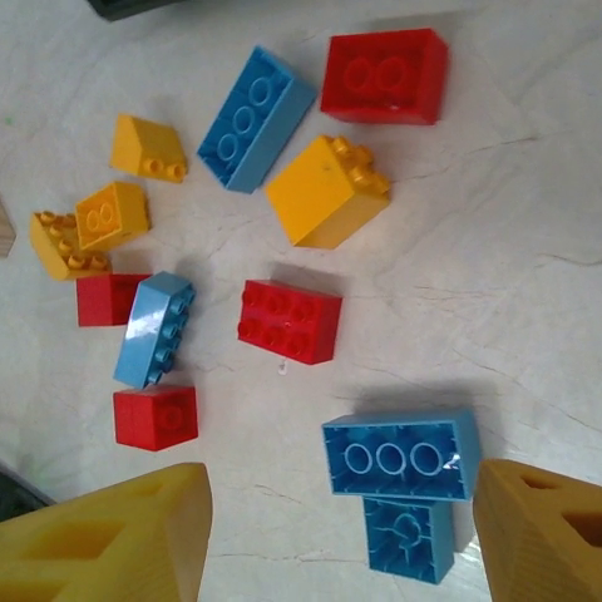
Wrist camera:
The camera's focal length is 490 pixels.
Which side would I find the blue brick at (265, 107) on relative to my fingers, left or right? -> Left.
The yellow block at (329, 193) and the small red cube at (156, 417), which one is more close to the robot fingers? -> The yellow block.
The blue brick at (265, 107): how far in front of the fingers, along the direction the hand points? -> About 0.186 m.
According to the camera on the gripper, do we move up or down to point at the blue brick at (265, 107)? -> Up.
